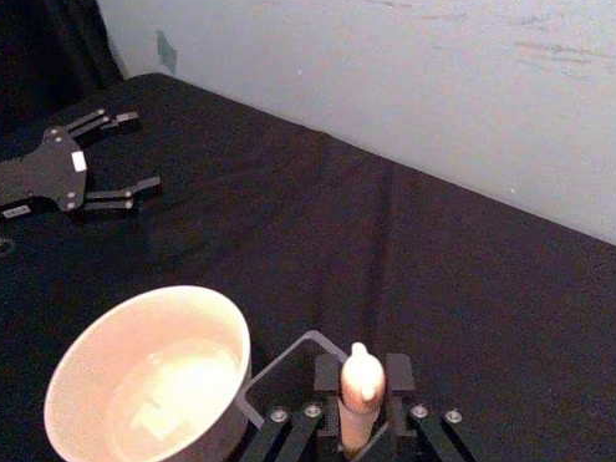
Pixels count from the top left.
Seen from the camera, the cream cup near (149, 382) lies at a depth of 37.2 cm.
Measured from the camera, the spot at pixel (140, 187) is 39.6 cm away.
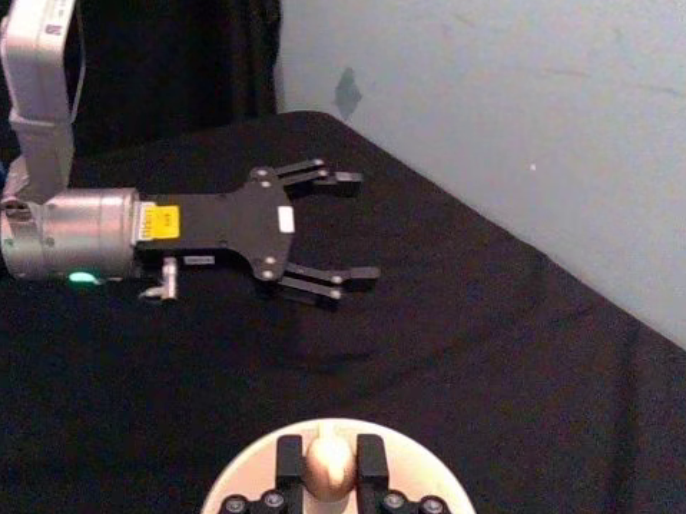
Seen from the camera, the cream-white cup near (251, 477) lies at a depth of 28.6 cm.
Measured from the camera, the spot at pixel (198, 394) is 40.5 cm away.
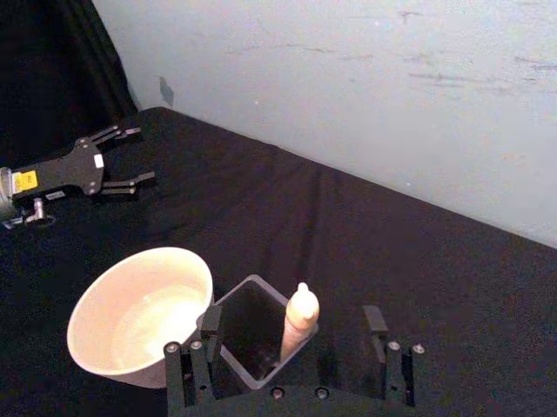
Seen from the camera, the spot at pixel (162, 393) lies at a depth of 30.9 cm.
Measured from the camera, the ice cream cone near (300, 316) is 17.3 cm away.
